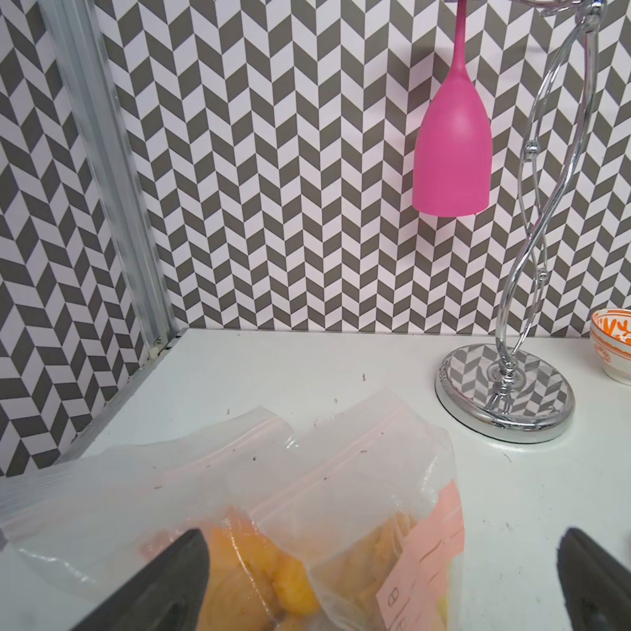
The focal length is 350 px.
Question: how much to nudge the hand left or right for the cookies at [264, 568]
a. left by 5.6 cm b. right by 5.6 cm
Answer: a.

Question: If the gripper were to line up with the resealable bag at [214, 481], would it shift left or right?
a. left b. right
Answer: a.

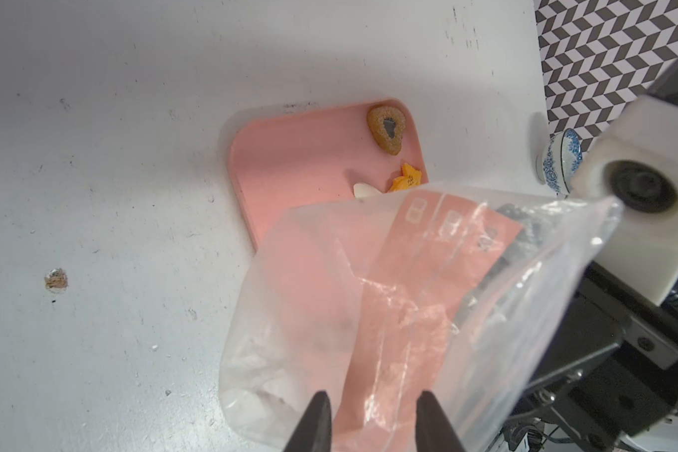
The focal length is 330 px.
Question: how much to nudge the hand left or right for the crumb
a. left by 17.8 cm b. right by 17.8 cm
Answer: a.

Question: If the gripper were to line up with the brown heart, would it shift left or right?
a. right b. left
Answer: a.

